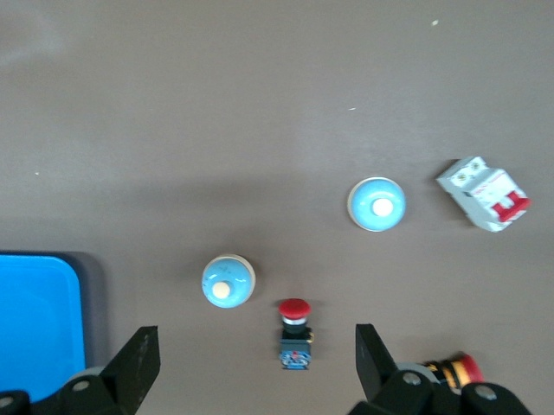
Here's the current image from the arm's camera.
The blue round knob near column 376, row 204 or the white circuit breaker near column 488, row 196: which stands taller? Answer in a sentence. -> The white circuit breaker is taller.
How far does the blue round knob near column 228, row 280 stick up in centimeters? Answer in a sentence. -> Its top is 4.3 cm up.
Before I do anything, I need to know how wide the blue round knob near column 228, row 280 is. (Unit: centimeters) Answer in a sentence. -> I'd say 6.1 cm.
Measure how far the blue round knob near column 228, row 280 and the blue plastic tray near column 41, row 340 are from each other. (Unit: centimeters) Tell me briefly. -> Best guess: 29.1 cm.
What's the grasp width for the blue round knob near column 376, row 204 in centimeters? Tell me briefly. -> Probably around 6.1 cm.
